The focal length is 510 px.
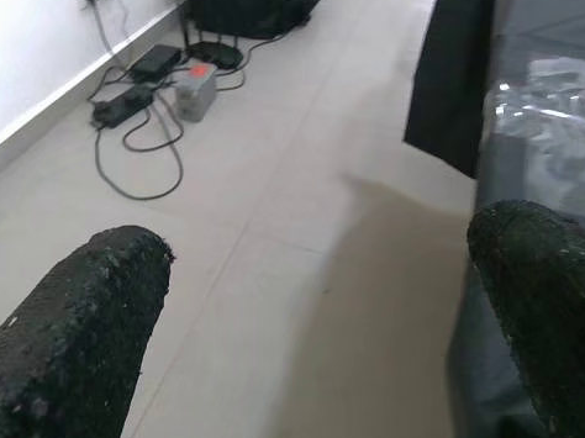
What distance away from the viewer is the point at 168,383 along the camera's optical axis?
0.866 m

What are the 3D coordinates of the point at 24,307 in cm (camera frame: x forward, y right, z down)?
(6.9, -3.7, 1.2)

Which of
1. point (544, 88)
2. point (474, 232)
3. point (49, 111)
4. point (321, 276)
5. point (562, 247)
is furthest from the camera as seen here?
point (49, 111)

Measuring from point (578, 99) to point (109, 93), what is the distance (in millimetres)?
1445

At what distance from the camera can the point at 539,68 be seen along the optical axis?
0.366 meters

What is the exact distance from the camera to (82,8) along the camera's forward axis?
139.4cm

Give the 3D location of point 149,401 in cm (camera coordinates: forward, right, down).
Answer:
(84.4, -23.7, 30.2)

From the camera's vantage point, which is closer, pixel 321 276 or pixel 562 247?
pixel 562 247

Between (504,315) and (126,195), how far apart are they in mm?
1200

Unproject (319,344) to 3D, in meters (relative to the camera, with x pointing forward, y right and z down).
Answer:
(0.948, 0.048, 0.233)

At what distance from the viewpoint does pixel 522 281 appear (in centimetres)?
8.3

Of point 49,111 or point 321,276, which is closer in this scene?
point 321,276

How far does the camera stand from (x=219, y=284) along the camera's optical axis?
3.365ft

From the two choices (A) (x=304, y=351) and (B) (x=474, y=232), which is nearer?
(B) (x=474, y=232)

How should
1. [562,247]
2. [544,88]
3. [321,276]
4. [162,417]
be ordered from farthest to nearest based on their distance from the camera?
[321,276], [162,417], [544,88], [562,247]

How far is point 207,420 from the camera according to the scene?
839 millimetres

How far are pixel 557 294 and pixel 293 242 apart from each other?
41.52 inches

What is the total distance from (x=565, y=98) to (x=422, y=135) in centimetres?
66.3

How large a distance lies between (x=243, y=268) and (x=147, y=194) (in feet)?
1.082

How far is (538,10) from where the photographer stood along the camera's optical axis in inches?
16.94

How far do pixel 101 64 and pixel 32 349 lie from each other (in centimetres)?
165.5

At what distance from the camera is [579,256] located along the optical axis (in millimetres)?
74

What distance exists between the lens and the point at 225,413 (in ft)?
2.797
